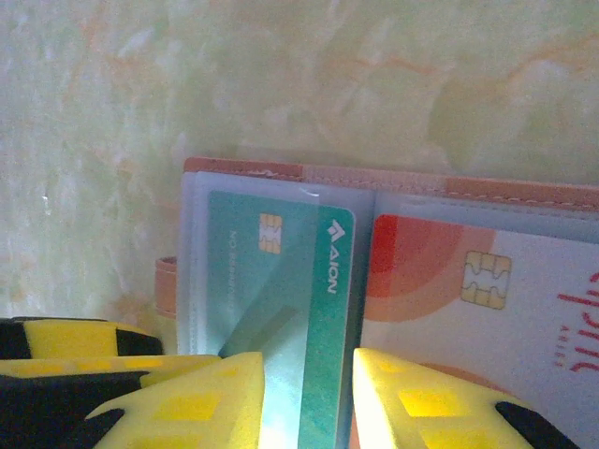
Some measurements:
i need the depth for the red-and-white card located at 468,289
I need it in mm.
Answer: 77
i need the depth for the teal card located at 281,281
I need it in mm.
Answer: 111
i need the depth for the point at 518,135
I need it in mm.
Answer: 78
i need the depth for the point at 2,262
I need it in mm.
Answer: 333
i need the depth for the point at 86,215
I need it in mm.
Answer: 214
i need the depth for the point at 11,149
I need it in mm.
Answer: 293
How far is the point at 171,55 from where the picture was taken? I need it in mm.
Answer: 152
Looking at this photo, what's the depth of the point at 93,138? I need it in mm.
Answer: 202
